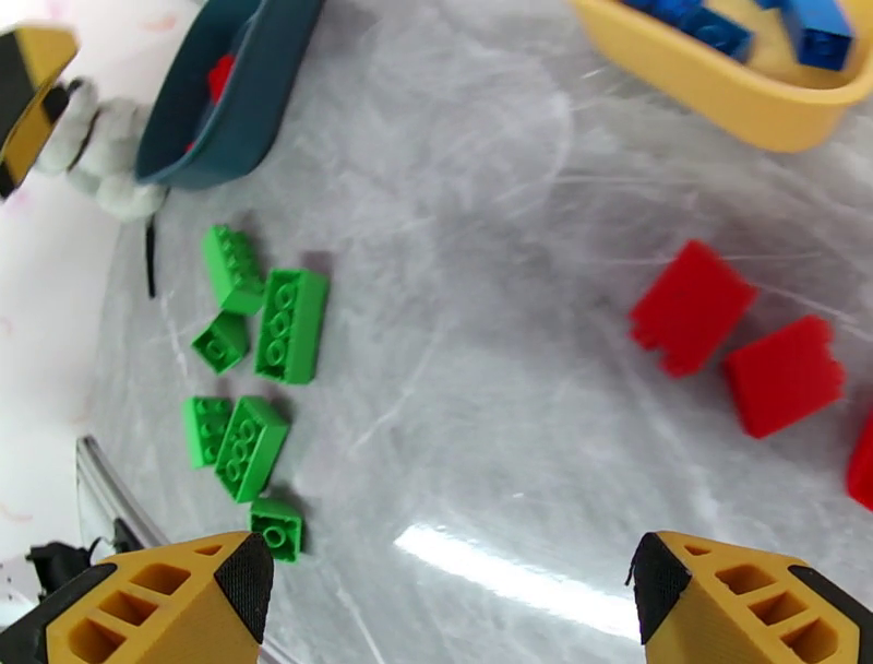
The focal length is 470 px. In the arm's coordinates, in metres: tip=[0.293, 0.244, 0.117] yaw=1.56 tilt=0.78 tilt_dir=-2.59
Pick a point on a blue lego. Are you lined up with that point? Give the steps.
Blue lego: pixel (704, 24)
Where the gripper would land if lowered straight down: (573, 486)
Error right in the picture ≈ 0.093 m
Error up in the picture ≈ 0.198 m
Picture right, in the arm's axes = (cos(yaw), sin(yaw)) = (cos(1.56), sin(1.56)) = (0.011, 1.000)
Picture up, in the arm's axes = (-sin(yaw), cos(yaw)) = (-1.000, 0.011)
Move = error right × picture right + error up × picture up = 0.093 × (0.011, 1.000) + 0.198 × (-1.000, 0.011) = (-0.197, 0.095) m
Goal = tip + move = (0.293, 0.244) + (-0.197, 0.095) = (0.096, 0.339) m
Distance to move = √((-0.197)² + 0.095²) = 0.219 m
Lined up (within 0.02 m)? 0.219 ≥ 0.02, so no
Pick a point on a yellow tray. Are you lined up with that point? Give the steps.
Yellow tray: pixel (780, 105)
Where the gripper would land if lowered straight down: (573, 486)
Error right in the picture ≈ 0.101 m
Error up in the picture ≈ 0.126 m
Picture right, in the arm's axes = (cos(yaw), sin(yaw)) = (cos(1.56), sin(1.56)) = (0.011, 1.000)
Picture up, in the arm's axes = (-sin(yaw), cos(yaw)) = (-1.000, 0.011)
Move = error right × picture right + error up × picture up = 0.101 × (0.011, 1.000) + 0.126 × (-1.000, 0.011) = (-0.125, 0.102) m
Goal = tip + move = (0.293, 0.244) + (-0.125, 0.102) = (0.168, 0.346) m
Distance to move = √((-0.125)² + 0.102²) = 0.161 m
Lined up (within 0.02 m)? 0.161 ≥ 0.02, so no
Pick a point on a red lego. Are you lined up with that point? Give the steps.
Red lego: pixel (698, 300)
Where the gripper would land if lowered straight down: (573, 486)
Error right in the picture ≈ 0.056 m
Error up in the picture ≈ 0.067 m
Picture right, in the arm's axes = (cos(yaw), sin(yaw)) = (cos(1.56), sin(1.56)) = (0.011, 1.000)
Picture up, in the arm's axes = (-sin(yaw), cos(yaw)) = (-1.000, 0.011)
Move = error right × picture right + error up × picture up = 0.056 × (0.011, 1.000) + 0.067 × (-1.000, 0.011) = (-0.066, 0.057) m
Goal = tip + move = (0.293, 0.244) + (-0.066, 0.057) = (0.227, 0.301) m
Distance to move = √((-0.066)² + 0.057²) = 0.087 m
Lined up (within 0.02 m)? 0.087 ≥ 0.02, so no
